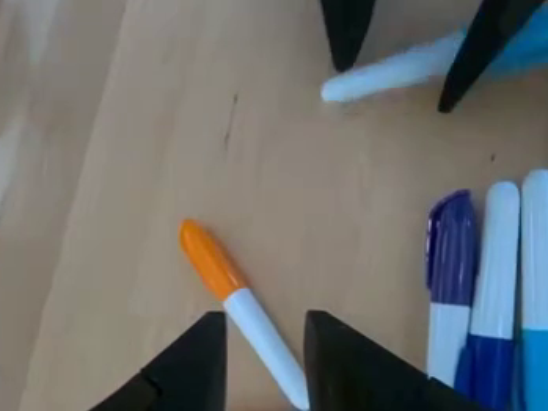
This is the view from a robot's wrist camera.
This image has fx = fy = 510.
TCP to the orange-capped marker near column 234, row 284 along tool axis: 0.09 m
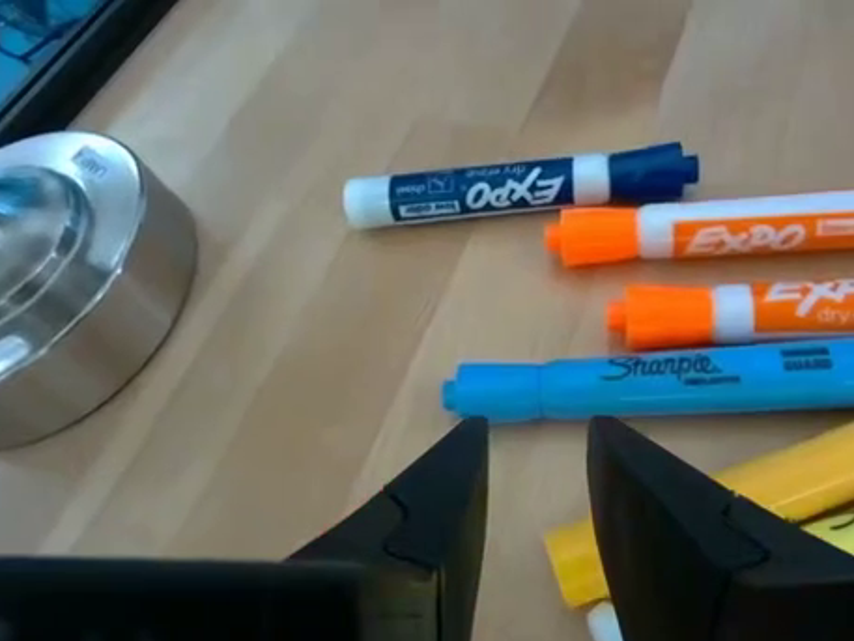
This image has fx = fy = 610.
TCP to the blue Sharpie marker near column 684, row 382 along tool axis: 0.05 m
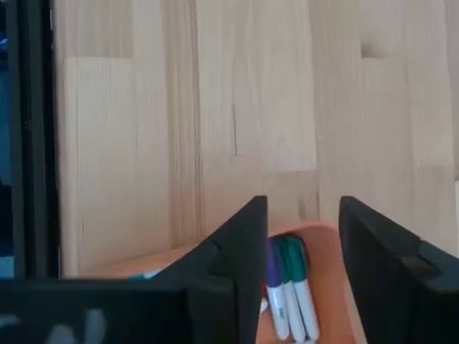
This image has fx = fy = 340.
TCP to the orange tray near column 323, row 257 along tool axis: 0.11 m
